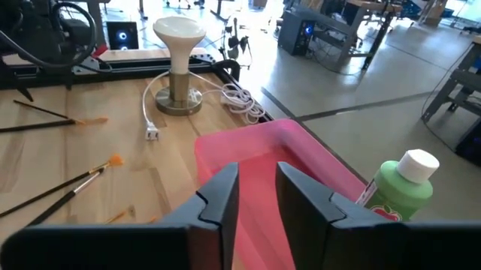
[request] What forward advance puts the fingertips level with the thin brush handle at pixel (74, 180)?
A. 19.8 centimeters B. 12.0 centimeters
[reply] A. 19.8 centimeters
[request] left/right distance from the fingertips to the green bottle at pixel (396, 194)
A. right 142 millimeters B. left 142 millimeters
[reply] A. right 142 millimeters
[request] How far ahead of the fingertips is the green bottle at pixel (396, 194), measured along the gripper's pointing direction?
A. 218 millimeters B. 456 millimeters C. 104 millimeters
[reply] C. 104 millimeters
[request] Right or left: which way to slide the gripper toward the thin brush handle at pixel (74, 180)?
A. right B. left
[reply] B. left
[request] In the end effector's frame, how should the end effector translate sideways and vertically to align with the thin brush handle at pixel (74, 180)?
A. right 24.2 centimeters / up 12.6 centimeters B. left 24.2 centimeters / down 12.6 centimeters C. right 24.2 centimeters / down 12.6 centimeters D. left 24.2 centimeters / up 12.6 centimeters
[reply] B. left 24.2 centimeters / down 12.6 centimeters
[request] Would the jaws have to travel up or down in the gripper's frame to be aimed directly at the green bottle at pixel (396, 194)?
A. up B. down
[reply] B. down
